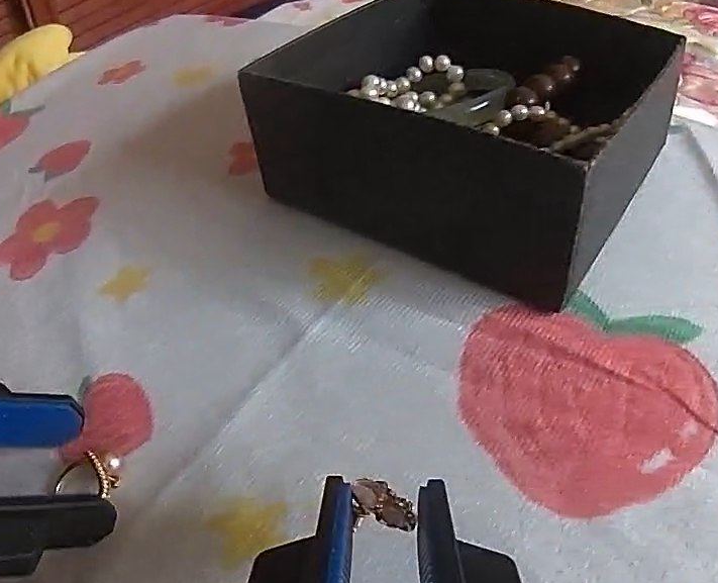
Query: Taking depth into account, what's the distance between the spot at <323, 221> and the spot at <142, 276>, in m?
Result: roughly 0.071 m
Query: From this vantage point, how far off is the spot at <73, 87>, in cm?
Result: I'd estimate 37.4 cm.
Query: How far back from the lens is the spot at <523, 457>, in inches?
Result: Depth: 6.1 in.
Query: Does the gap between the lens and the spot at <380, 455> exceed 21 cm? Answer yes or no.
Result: no
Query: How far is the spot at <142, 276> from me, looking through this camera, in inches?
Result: Depth: 8.8 in.
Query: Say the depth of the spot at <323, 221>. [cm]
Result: I'd say 23.3 cm.
